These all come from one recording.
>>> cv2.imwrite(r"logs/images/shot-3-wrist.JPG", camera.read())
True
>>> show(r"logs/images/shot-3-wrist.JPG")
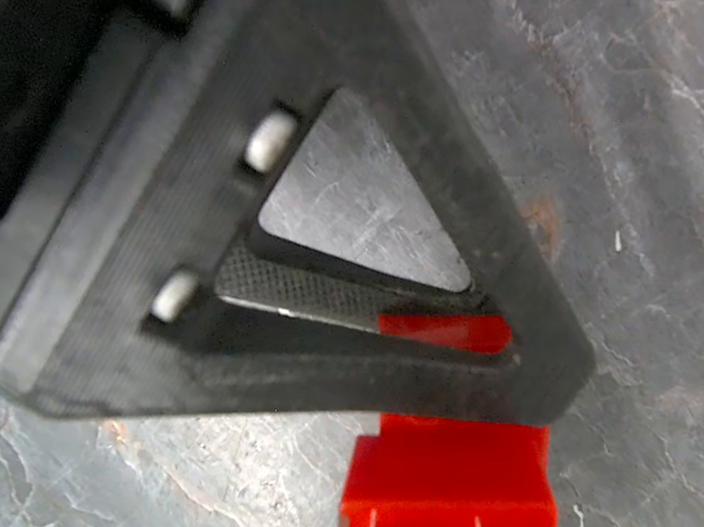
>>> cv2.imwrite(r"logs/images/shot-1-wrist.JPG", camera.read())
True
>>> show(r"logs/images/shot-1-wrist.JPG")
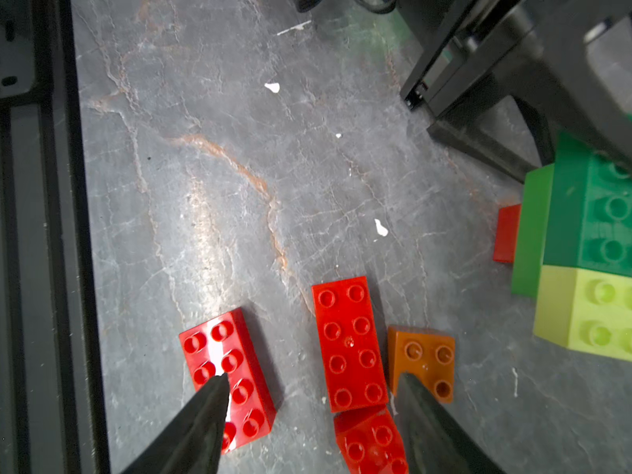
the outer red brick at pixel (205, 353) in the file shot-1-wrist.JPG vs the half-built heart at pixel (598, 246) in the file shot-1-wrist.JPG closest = The half-built heart.
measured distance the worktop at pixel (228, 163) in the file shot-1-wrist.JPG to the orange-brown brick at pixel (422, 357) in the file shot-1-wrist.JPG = 6.3 inches.
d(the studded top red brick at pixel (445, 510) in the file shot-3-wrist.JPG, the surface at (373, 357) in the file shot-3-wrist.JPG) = 0.9 inches.
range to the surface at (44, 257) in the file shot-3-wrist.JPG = 2.7 inches.
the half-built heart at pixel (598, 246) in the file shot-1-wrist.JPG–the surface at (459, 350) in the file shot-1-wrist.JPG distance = 3.4 inches.
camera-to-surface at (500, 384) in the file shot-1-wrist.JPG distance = 6.3 inches.
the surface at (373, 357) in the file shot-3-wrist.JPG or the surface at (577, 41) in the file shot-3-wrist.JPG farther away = The surface at (577, 41) in the file shot-3-wrist.JPG.
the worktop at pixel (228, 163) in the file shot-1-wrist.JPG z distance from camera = 7.0 inches.
